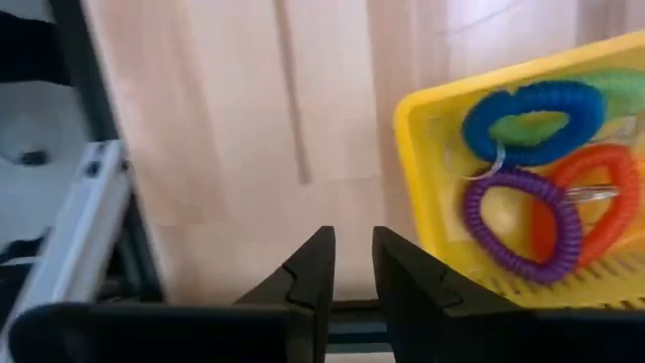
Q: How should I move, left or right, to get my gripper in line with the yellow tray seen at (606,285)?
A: Going by the photo, right.
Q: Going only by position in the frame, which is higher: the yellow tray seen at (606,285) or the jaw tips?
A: In the frame, the jaw tips appear higher than the yellow tray seen at (606,285).
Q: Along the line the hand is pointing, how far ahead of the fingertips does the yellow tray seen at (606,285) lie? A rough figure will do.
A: Approximately 2 cm.
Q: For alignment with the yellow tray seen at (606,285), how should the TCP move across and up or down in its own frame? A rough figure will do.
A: Shift 11 cm to the right and 4 cm down.
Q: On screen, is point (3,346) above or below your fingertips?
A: In the photo, point (3,346) is below the fingertips.
